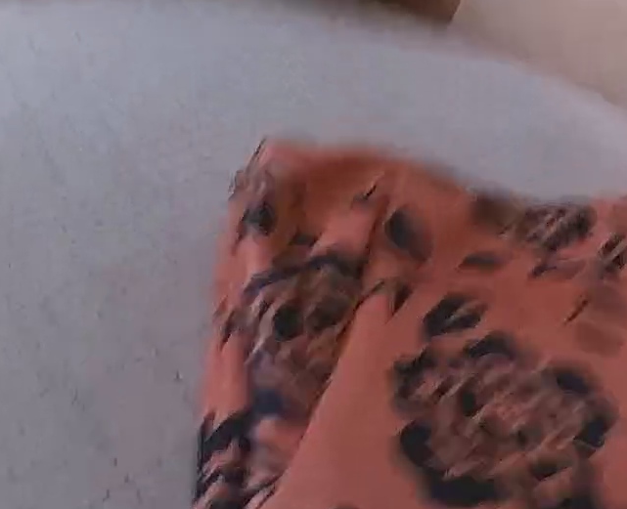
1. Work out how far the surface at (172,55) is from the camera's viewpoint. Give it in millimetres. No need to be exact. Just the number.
335
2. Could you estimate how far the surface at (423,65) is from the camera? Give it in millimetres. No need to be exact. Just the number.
434
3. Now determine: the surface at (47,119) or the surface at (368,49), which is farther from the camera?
surface at (368,49)
